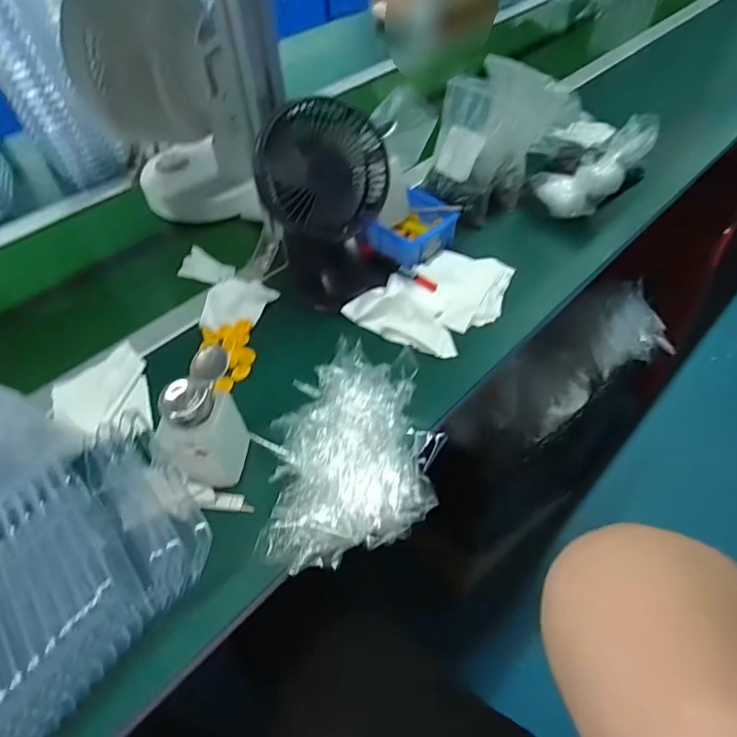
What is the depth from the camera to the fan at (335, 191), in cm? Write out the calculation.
Edges: (295, 100), (360, 295)
True size parallel to the image plane: about 22.8 cm
Size in the image = sqrt((360 - 295)^2 + (295 - 100)^2) = 206 px
Focal length: about 500 px
Distance from the camera = focal length * true size / size in the image = 500 * 22.8 / 206 = 55.3 cm
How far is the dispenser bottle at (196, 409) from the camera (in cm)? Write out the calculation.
Edges: (199, 348), (237, 484)
True size parallel to the image plane: about 12.2 cm
Size in the image = sqrt((237 - 199)^2 + (484 - 348)^2) = 141 px
Distance from the camera = focal length * true size / size in the image = 500 * 12.2 / 141 = 43.3 cm
